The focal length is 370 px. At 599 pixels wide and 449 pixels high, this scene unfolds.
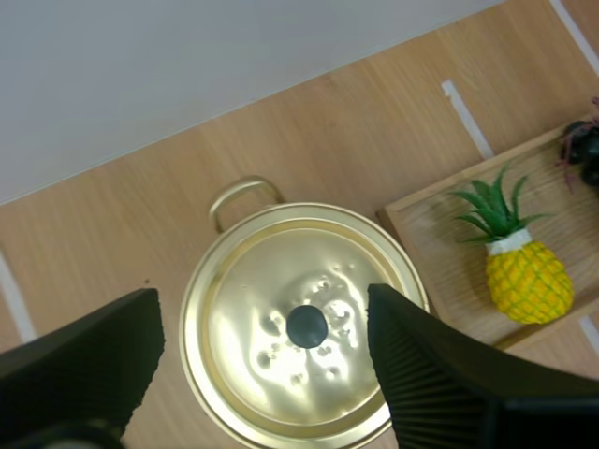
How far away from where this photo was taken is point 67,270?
1.034 feet

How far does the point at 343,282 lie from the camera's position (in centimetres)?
25.6

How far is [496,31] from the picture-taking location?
388 mm

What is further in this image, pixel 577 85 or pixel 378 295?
pixel 577 85

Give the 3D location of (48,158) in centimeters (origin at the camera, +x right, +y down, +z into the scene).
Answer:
(-20.7, -5.2, 28.9)

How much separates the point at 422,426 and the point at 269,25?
0.881 ft

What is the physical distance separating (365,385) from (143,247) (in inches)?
8.65

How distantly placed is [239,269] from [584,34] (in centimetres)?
44.7

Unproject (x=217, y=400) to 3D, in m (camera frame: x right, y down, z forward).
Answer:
(-0.058, 0.117, 0.237)

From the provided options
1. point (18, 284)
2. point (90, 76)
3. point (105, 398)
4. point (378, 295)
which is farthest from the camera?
point (18, 284)

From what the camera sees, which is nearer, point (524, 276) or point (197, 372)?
point (197, 372)

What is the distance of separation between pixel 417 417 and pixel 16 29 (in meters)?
0.239

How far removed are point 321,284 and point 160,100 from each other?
19.1 cm

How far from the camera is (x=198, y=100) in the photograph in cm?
31.2

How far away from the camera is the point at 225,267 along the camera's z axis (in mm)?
257

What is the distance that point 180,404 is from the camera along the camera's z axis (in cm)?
30.2

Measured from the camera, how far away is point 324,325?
22.4cm

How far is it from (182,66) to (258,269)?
15.6 centimetres

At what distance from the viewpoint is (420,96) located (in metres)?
0.368

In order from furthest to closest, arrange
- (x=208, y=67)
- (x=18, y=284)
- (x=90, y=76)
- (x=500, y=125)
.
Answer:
1. (x=500, y=125)
2. (x=18, y=284)
3. (x=208, y=67)
4. (x=90, y=76)

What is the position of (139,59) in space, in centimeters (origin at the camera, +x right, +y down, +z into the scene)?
(-10.8, -10.7, 23.4)

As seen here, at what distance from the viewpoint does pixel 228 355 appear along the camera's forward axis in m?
0.247

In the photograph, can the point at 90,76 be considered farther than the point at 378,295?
Yes
